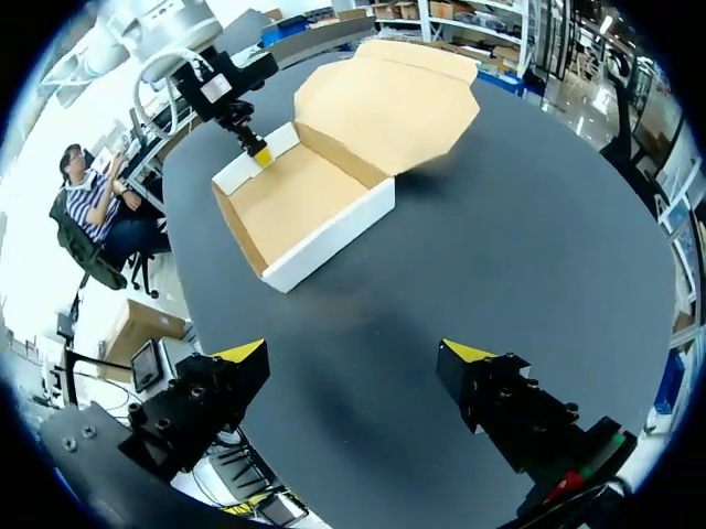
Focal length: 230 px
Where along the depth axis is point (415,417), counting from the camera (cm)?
14.7

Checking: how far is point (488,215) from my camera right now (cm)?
20.5

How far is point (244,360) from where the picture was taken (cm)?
8.7

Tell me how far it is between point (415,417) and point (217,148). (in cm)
53.3

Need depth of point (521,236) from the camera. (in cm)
18.9

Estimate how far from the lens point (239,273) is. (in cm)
22.8

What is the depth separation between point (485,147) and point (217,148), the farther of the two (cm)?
12.4

